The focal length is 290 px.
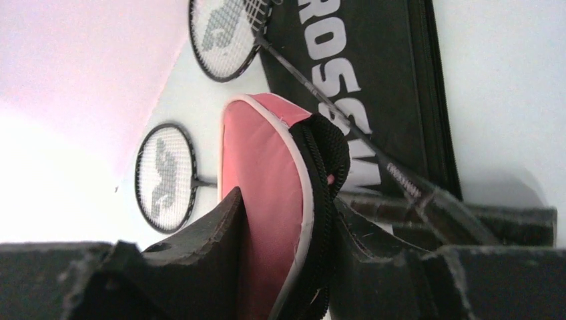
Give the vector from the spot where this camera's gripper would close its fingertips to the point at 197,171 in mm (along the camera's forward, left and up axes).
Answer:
(305, 138, 0)

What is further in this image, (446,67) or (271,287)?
(446,67)

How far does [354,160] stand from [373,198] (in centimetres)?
4.1

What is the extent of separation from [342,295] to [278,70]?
0.930 feet

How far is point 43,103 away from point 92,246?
0.608 metres

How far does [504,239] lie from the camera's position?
0.174 meters

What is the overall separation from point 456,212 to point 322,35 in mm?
214

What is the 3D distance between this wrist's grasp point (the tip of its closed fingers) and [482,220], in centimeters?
13.2

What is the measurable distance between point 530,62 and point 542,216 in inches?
3.98

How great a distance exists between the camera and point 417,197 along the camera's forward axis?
19.1cm

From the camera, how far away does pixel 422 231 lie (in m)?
0.215

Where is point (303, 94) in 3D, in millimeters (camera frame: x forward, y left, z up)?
(311, -19, 71)

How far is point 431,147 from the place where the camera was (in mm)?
219

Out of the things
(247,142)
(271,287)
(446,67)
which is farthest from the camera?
(446,67)

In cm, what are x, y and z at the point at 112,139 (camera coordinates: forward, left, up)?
(61.2, 37.1, 4.6)

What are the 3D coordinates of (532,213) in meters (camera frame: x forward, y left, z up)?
(0.168, -0.146, -0.031)

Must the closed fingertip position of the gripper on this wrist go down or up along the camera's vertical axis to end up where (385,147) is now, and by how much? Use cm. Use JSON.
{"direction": "up", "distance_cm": 2.9}

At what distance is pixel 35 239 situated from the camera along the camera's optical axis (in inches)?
28.24

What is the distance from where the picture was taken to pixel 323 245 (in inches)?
4.00

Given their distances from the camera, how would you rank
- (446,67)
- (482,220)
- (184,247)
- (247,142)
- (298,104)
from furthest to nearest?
(298,104), (446,67), (482,220), (247,142), (184,247)

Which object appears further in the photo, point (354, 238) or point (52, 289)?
point (354, 238)

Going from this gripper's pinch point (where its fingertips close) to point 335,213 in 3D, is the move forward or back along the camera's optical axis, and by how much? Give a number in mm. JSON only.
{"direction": "back", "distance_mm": 42}

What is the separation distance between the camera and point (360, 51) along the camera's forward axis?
267 millimetres

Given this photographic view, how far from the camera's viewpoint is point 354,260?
3.06 inches

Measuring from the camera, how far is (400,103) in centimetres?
23.8

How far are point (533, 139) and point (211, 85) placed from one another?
15.32 inches

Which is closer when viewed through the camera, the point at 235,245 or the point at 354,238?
the point at 354,238
